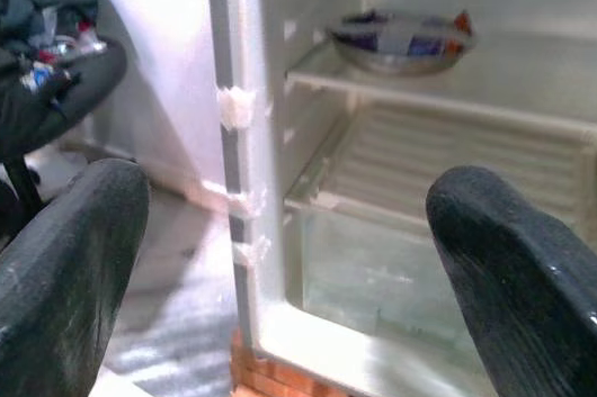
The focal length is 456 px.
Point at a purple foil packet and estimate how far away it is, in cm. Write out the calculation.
Position in the image: (402, 30)
Endpoints: (336, 27), (467, 42)
Span in pixels = sqrt((467 - 336)^2 + (42 - 27)^2) = 132 px
Actual span ≈ 14.7 cm
Depth = focal length * actual span / span in pixels = 456 * 14.7 / 132 = 50.8 cm
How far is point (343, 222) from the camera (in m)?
0.572
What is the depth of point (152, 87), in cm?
112.9
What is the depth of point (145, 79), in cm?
112.6
